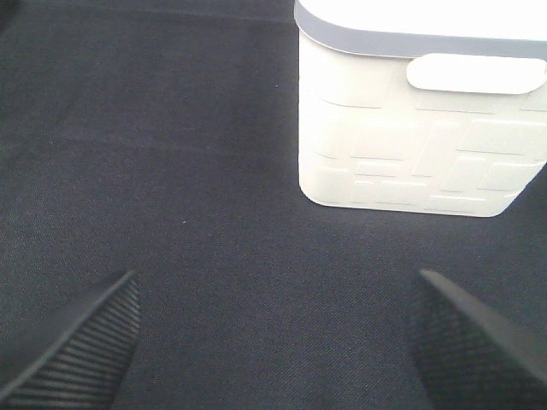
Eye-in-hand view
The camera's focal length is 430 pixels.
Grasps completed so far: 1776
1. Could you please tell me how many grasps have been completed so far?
So far, 1776 grasps have been completed.
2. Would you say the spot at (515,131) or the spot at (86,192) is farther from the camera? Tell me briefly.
The spot at (86,192), it's more distant.
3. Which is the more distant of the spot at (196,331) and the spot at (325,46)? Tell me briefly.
The spot at (196,331) is farther.
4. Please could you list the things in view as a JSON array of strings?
["white plastic bin with a grey rim", "dark fabric-like surface", "two ribbed gripper fingers"]
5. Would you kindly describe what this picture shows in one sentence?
A white plastic bin with a grey rim sits on a dark fabric-like surface, with two blurry, ribbed gripper fingers at the bottom corners.
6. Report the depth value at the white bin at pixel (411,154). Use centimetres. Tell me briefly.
35.4cm.
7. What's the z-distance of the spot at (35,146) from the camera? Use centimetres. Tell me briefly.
Somewhere near 48.0cm.
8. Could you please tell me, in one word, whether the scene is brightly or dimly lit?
Brightly
